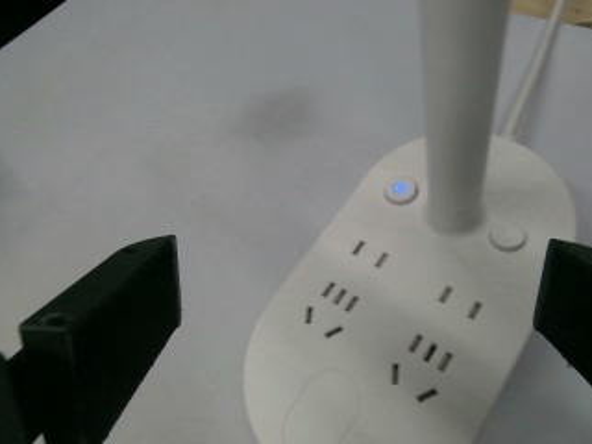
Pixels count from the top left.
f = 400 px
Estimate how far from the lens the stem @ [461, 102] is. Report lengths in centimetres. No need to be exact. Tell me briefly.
Along the camera's viewing axis, the stem @ [461, 102] is 11cm out.
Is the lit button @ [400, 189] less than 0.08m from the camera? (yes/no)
No.
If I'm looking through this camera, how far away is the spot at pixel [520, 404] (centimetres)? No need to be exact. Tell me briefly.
From where the picture was taken, the spot at pixel [520, 404] is about 16cm away.
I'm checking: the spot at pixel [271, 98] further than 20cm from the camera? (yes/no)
Yes.
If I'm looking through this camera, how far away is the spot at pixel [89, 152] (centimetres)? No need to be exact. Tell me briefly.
The camera sees the spot at pixel [89, 152] at a depth of 34cm.
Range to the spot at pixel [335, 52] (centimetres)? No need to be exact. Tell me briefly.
Along the camera's viewing axis, the spot at pixel [335, 52] is 31cm out.
